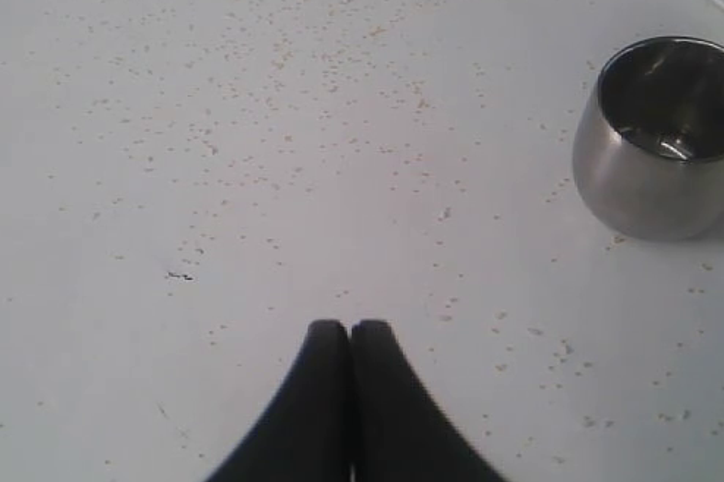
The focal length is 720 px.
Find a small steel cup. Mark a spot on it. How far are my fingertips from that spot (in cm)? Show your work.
Where the fingertips would meet: at (348, 373), depth ≈ 12.0 cm
Small steel cup: at (673, 122), depth ≈ 34.2 cm
Forward = object depth − fingertip depth = 34.2 − 12.0 = 22.2 cm
Right of the fingertips ≈ 15.6 cm
Down from the fingertips ≈ -6.0 cm
Distance = √(forward² + right² + down²) = √(22.2² + 15.6² + (-6.0)²) = 27.8 cm
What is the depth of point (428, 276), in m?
0.35
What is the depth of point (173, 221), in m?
0.39
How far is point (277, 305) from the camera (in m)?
0.36
